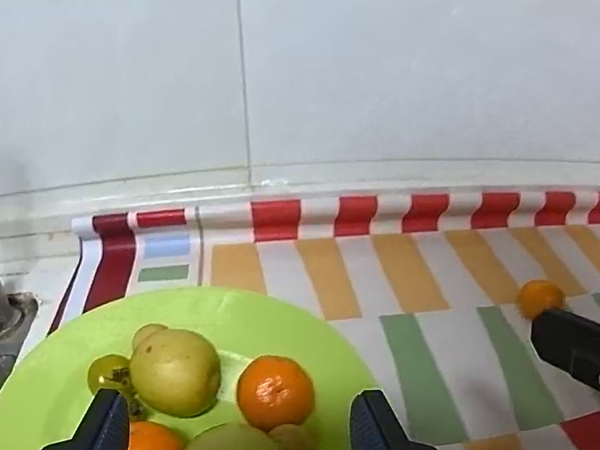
> Which way do you tap the orange citrus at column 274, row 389, right or left in this view, to close the gap between it and the dull tan round fruit at column 175, row 372?
left
> Pulling a string tight with the dull tan round fruit at column 175, row 372 as the anchor and the orange citrus as the far end, which way does it stretch in the image, right or left?
right
